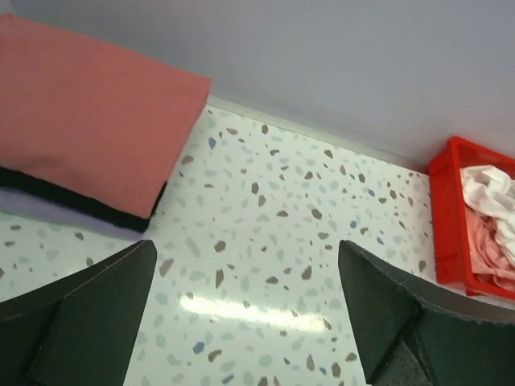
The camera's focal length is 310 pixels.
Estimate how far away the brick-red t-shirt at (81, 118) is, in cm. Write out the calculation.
True size: about 21.7 cm
Endpoints: (53, 202), (108, 43)
Size in the image = sqrt((108 - 53)^2 + (202 - 43)^2) = 168 px
Distance from the camera = focal length * true size / size in the image = 310 * 21.7 / 168 = 40.0 cm
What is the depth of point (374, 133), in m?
0.611
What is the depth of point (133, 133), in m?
0.380
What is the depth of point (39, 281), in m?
0.369
